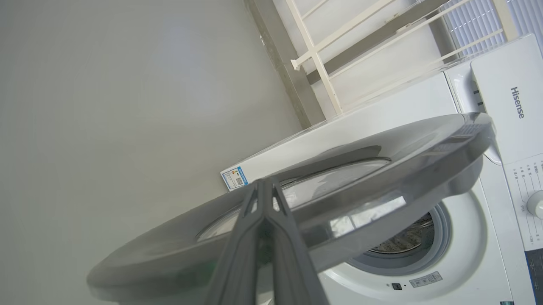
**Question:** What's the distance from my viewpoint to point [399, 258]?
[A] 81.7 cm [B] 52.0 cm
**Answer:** [B] 52.0 cm

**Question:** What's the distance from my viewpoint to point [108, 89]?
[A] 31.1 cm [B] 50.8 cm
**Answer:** [B] 50.8 cm

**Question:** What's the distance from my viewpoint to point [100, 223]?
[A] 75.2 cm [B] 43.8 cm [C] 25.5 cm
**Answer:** [B] 43.8 cm

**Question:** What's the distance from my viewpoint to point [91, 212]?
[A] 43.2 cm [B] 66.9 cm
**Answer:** [A] 43.2 cm

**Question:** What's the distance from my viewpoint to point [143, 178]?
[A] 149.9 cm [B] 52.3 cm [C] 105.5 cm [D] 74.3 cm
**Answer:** [B] 52.3 cm

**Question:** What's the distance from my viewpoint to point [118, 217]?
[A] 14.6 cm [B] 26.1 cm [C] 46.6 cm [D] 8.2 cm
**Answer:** [C] 46.6 cm

